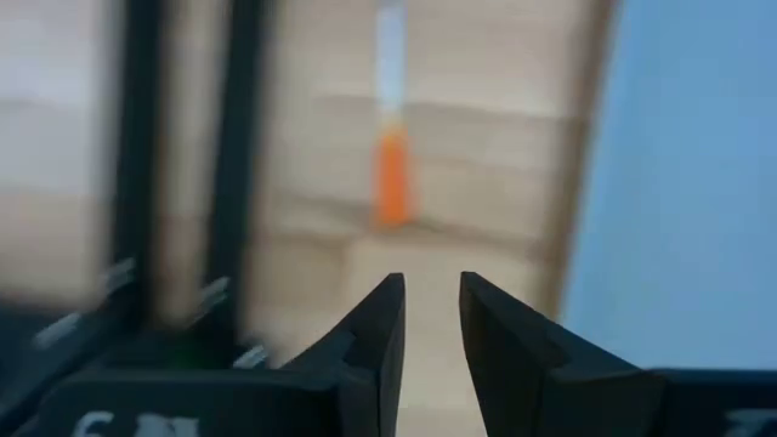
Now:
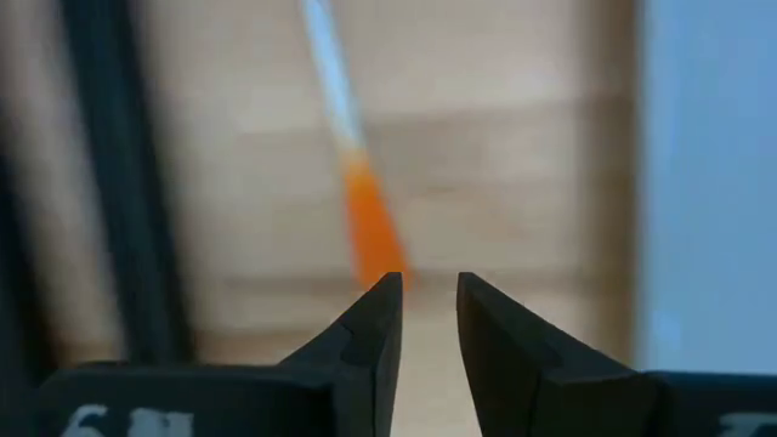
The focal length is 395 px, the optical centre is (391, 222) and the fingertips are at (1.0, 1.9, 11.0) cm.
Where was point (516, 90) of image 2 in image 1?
[515, 99]
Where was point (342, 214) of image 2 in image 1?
[375, 161]
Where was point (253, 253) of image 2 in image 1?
[305, 175]
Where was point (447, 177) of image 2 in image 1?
[456, 152]
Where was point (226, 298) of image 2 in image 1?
[280, 202]
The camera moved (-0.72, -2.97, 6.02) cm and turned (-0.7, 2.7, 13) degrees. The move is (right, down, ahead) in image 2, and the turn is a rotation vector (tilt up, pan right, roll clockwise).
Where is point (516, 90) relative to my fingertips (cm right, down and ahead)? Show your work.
Match in image 1: (515, 99)
Lens distortion: small
Without the rotation = (515, 99) rotated by (0.7, -2.7, -13) degrees = (465, 73)
Parallax in x = 465 − 516 = -51 px
Pixels from centre = 465 − 391 = 74 px
Depth = (focal length × move right − pixels from centre × move ahead) ÷ parallax = (395 × (-0.72) − 74 × 6.02) ÷ (-51) = (-284.4 − 445.48) ÷ (-51) = -729.88 ÷ (-51) = 14.3 cm
Right of the camera = (x − centre x) × depth ÷ focal length = (516 − 391) × 14.3 ÷ 395 = 4.5 cm
Down from the camera = (y − centre y) × depth ÷ focal length = (90 − 222) × 14.3 ÷ 395 = -4.8 cm
From the fingertips = (right, down, depth) − fingertips = (4.5, -4.8, 14.3) − (1.0, 1.9, 11.0) = (3.5, -6.7, 3.3) cm
Would the fingertips close on that exact spot? no
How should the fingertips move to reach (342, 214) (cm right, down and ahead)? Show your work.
Match in image 1: (375, 161)
Lens distortion: small
Without the rotation = (375, 161) rotated by (0.7, -2.7, -13) degrees = (342, 163)
Parallax in y = 163 − 214 = -51 px
Pixels from centre = 163 − 222 = -59 px
Depth = (focal length × move down − pixels from centre × move ahead) ÷ parallax = (395 × (-2.97) − (-59) × 6.02) ÷ (-51) = (-1173.15 − (-355.18)) ÷ (-51) = -817.97 ÷ (-51) = 16.0 cm
Right of the camera = (x − centre x) × depth ÷ focal length = (342 − 391) × 16.0 ÷ 395 = -2.0 cm
Down from the camera = (y − centre y) × depth ÷ focal length = (214 − 222) × 16.0 ÷ 395 = -0.3 cm
From the fingertips = (right, down, depth) − fingertips = (-2.0, -0.3, 16.0) − (1.0, 1.9, 11.0) = (-3.0, -2.2, 5.0) cm
Would the fingertips close on that exact spot? no
